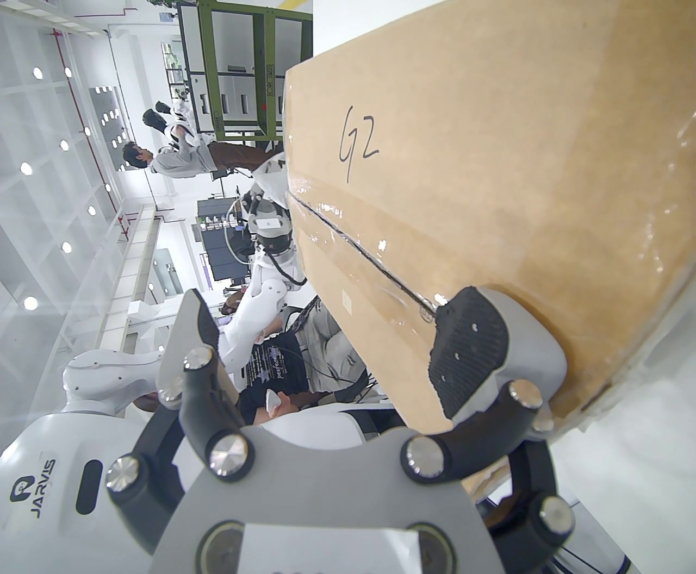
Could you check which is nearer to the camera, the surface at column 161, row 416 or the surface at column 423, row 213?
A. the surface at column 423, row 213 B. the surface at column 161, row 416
B.
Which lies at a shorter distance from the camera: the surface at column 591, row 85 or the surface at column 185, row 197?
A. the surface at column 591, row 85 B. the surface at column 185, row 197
A.
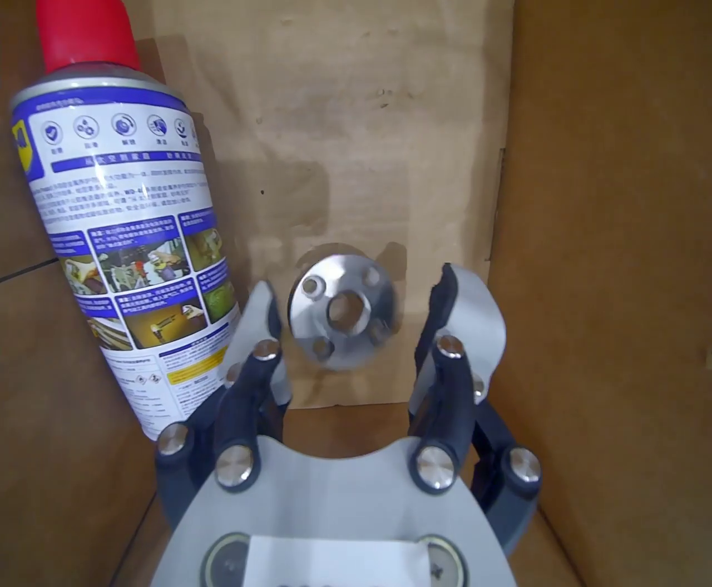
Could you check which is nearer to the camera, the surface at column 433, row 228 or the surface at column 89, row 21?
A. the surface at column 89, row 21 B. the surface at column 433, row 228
A.
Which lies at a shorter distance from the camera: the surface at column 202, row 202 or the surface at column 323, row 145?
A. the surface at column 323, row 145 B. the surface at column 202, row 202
B.
